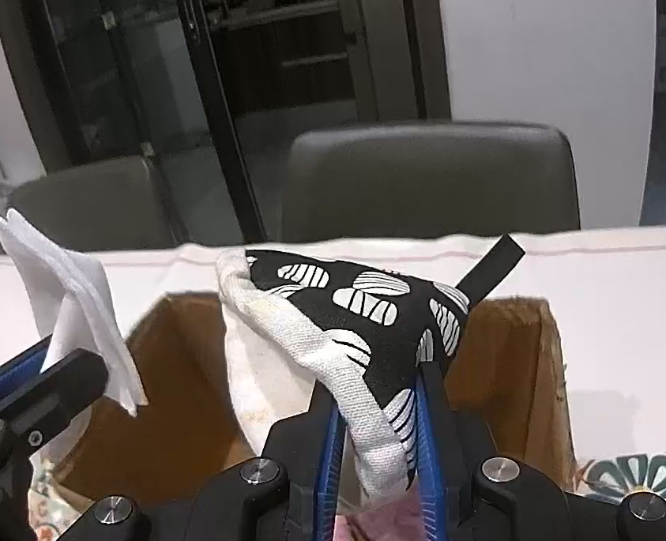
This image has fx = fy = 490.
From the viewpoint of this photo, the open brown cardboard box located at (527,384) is 258 millimetres away.
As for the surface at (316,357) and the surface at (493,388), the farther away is the surface at (493,388).
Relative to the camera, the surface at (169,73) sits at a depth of 1475 millimetres.
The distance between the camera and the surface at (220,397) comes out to 347 millimetres.
